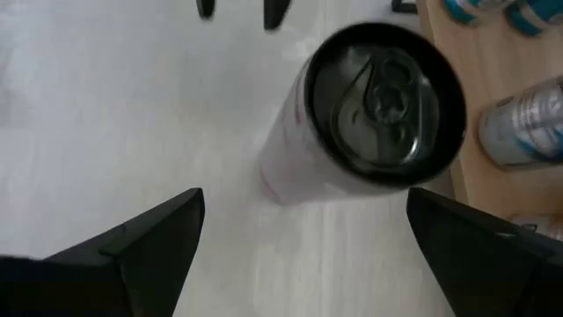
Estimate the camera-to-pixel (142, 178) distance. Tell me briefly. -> Close to 21.8 cm.
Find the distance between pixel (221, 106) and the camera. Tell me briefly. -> 23.9 cm.
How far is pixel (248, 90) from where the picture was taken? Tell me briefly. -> Roughly 24.6 cm from the viewpoint.
